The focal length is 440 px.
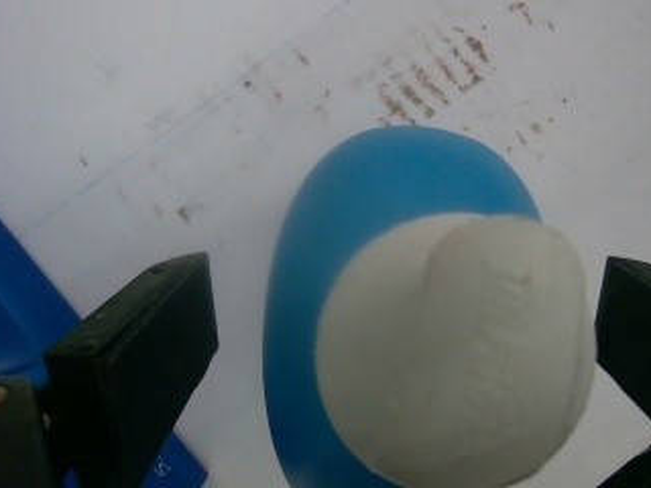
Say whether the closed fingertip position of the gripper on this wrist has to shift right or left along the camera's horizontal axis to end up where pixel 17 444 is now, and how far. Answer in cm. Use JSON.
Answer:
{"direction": "left", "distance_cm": 5.5}

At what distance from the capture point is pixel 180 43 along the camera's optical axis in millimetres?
237

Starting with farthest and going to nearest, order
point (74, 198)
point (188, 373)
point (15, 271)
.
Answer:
point (74, 198) → point (15, 271) → point (188, 373)

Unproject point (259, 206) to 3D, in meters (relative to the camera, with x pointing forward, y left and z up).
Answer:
(0.237, 0.034, 0.020)

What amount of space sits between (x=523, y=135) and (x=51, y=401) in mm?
239

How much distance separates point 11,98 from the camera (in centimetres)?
23.9

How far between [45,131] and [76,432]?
22.1 cm

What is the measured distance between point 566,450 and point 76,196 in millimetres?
299

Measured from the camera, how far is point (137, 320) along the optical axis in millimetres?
75

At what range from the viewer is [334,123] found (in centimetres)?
23.6

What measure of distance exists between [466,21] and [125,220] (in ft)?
0.69

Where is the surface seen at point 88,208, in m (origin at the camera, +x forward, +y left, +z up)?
(0.238, 0.123, 0.019)

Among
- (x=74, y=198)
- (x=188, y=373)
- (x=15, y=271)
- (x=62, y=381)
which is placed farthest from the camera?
(x=74, y=198)

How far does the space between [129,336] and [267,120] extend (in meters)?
0.18

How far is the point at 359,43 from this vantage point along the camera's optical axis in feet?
0.77

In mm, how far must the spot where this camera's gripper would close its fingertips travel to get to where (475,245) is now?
71

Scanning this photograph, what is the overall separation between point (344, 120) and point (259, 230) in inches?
2.92

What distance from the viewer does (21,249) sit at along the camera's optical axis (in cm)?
23.6

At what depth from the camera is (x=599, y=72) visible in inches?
9.22

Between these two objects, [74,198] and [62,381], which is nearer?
[62,381]

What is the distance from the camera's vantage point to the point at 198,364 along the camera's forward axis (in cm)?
9.7

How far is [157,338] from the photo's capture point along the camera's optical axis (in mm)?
78

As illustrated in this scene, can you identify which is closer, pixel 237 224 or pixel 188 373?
pixel 188 373

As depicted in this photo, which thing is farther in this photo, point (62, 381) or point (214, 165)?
point (214, 165)

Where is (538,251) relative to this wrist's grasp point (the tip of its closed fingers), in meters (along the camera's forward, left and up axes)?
(-0.072, -0.002, 0.007)

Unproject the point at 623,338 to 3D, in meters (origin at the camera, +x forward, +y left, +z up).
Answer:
(0.084, -0.060, -0.019)

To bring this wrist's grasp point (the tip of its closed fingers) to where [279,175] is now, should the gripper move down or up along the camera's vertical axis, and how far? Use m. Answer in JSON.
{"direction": "up", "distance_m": 0.044}
